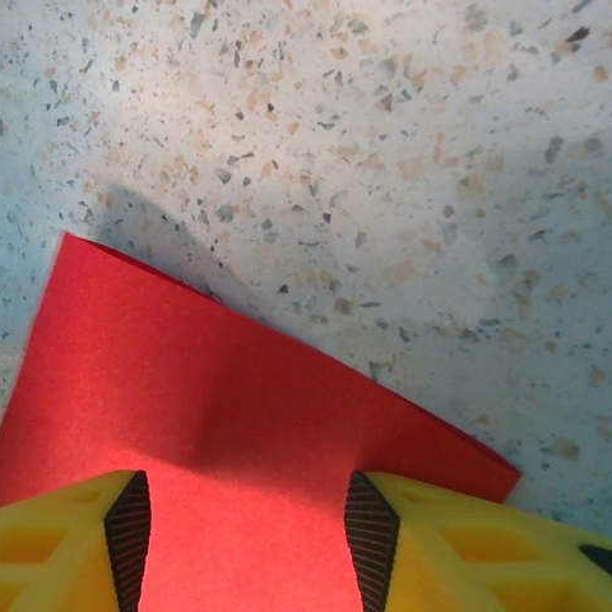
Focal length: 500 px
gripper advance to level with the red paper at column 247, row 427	1.1 cm.
